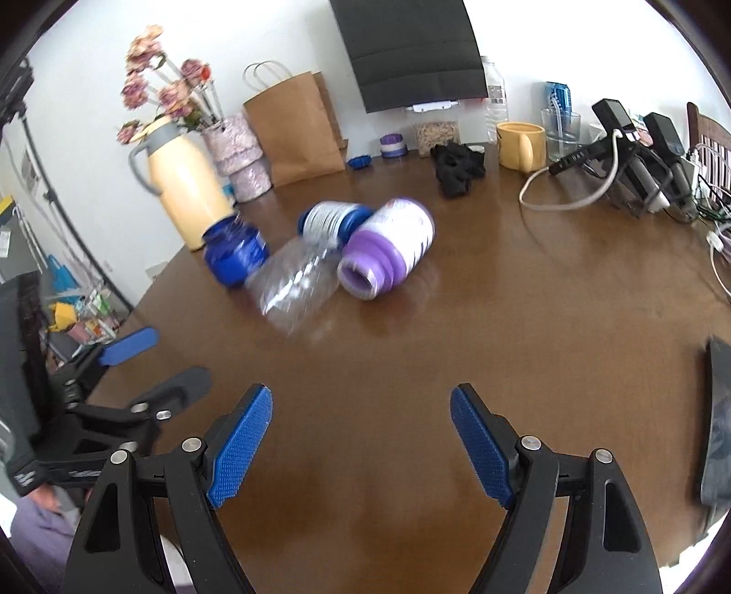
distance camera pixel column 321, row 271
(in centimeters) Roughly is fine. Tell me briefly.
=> In camera coordinates, pixel column 321, row 271 has a depth of 28 centimetres.
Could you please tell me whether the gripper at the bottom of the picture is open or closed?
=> The gripper is open, with its two blue-padded fingers well apart.
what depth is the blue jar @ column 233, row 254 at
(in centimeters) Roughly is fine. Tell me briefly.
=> The distance from the camera to the blue jar @ column 233, row 254 is 33 centimetres.
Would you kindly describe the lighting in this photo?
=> The scene is brightly lit, with visible reflections on the shiny tabletop.
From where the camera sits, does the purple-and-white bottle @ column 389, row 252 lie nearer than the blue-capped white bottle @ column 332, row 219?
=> yes
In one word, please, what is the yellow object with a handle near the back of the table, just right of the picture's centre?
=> Mug
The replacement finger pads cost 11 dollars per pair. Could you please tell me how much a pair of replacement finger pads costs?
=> A pair of replacement finger pads costs 11 dollars.
